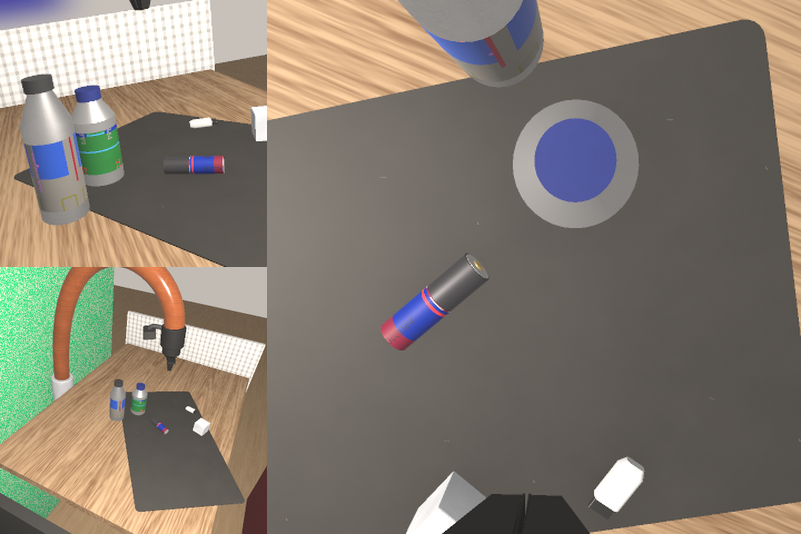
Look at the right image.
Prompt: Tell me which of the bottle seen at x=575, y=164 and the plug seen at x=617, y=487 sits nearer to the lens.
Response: The bottle is in front.

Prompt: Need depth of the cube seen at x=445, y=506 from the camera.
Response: The cube seen at x=445, y=506 sits about 29.5 centimeters away.

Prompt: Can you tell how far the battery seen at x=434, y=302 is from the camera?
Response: It's about 28.7 centimeters away.

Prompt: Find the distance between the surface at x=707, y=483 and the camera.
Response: It's about 31.4 centimeters away.

